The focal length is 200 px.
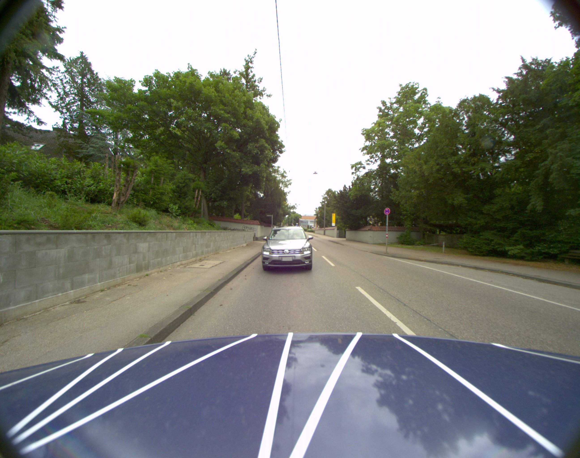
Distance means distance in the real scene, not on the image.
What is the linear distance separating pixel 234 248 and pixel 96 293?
9.84 metres

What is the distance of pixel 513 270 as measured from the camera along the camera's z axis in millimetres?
8556

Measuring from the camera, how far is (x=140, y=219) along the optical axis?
7146mm

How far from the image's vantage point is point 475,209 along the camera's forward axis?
12631 millimetres

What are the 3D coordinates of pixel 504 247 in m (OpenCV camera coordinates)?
(11.68, 0.91, 11.17)

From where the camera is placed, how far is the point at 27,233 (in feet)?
12.6

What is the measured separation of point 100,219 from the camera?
22.6ft

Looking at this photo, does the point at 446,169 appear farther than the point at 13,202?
Yes

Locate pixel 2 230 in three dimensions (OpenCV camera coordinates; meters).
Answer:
(-5.15, -0.01, 3.63)

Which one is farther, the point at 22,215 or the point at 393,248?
the point at 393,248

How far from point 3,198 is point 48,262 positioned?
267 cm

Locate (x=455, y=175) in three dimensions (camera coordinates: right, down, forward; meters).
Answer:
(10.36, -3.52, 12.83)

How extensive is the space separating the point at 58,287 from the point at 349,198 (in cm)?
2429

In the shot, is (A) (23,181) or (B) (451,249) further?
(B) (451,249)

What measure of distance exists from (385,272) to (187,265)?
297 inches

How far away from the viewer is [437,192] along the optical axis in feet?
43.6

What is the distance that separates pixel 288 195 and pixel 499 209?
2822 cm

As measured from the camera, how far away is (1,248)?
275 cm

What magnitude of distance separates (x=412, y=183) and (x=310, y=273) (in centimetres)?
956

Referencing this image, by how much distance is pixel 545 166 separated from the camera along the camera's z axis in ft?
27.0

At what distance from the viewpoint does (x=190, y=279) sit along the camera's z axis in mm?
5967

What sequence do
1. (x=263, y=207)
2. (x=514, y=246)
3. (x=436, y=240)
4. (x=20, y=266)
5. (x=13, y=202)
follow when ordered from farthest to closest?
(x=263, y=207), (x=436, y=240), (x=514, y=246), (x=13, y=202), (x=20, y=266)

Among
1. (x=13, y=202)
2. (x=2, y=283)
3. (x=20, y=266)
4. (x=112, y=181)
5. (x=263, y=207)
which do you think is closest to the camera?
(x=2, y=283)
